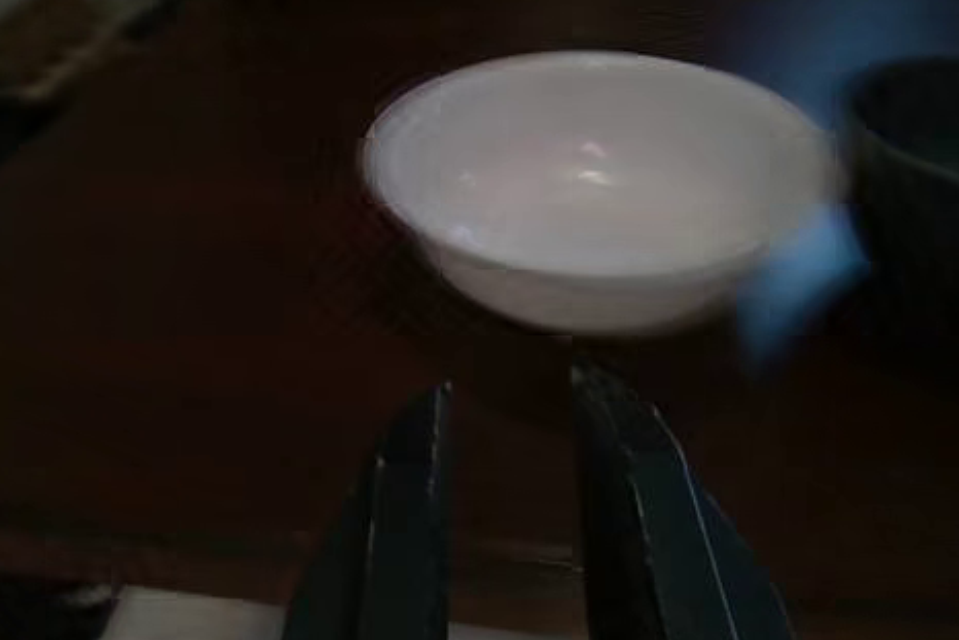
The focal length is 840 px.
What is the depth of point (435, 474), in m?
0.081
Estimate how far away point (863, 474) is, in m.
0.226
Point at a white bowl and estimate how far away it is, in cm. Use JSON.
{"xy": [585, 190], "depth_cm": 30.9}
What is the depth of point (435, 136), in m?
0.295
